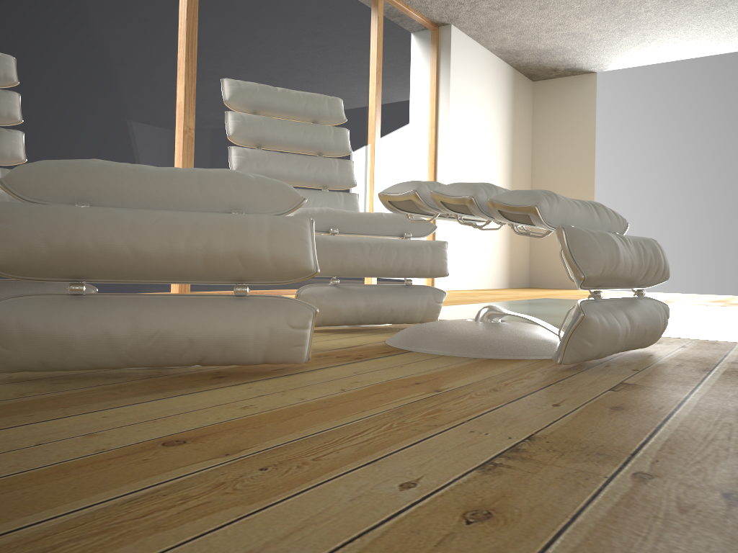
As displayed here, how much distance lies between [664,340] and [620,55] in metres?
5.46

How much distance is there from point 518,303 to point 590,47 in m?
3.67

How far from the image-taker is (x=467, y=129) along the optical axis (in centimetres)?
616

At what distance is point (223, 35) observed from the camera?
149 inches

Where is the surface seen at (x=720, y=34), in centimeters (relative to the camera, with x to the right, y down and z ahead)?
(327, -208, 595)

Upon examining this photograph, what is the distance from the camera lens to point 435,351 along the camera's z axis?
1536mm

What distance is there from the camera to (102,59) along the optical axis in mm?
3153

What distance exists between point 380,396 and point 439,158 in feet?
16.6

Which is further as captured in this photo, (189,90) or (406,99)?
(406,99)

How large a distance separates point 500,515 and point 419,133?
17.5ft

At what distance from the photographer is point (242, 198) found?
4.19 feet

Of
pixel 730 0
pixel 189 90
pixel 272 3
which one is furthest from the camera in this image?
pixel 730 0

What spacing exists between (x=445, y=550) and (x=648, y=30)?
6425mm

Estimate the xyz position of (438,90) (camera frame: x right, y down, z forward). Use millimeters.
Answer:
(645, -1551, 5927)

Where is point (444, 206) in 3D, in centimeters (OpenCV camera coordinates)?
(18, -12, 155)

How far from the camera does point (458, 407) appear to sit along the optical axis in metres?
0.95

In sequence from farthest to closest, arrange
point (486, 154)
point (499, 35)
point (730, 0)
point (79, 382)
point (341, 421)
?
point (486, 154) > point (499, 35) > point (730, 0) > point (79, 382) > point (341, 421)

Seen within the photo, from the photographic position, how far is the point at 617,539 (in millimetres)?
495

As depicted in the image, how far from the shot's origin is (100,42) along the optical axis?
314 centimetres

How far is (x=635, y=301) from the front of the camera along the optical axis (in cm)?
157

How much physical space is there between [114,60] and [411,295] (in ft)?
6.92

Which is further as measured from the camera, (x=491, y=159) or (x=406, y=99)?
(x=491, y=159)
